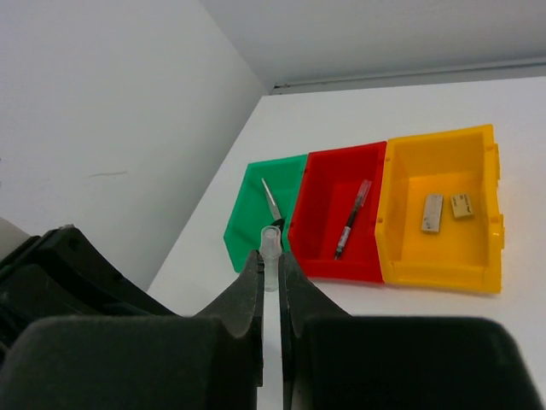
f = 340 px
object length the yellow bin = 184 mm
